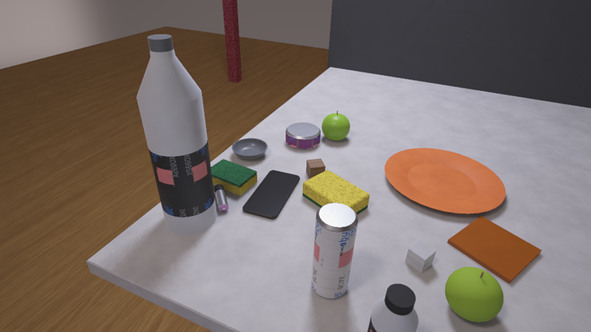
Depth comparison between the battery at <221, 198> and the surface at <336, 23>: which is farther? surface at <336, 23>
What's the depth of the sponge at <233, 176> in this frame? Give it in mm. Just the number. 693
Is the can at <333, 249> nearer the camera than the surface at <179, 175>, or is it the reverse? can at <333, 249>
